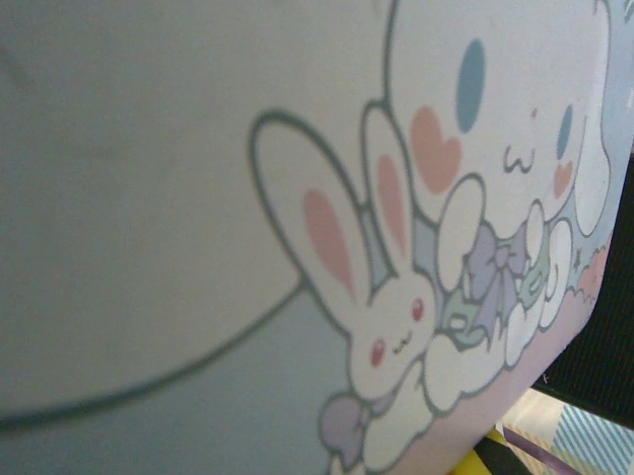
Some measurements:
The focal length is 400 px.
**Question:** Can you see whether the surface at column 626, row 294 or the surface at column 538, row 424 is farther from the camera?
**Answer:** surface at column 538, row 424

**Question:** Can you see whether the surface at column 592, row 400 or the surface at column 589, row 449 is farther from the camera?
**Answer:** surface at column 589, row 449

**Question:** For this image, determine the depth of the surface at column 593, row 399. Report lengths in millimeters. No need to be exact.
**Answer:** 435

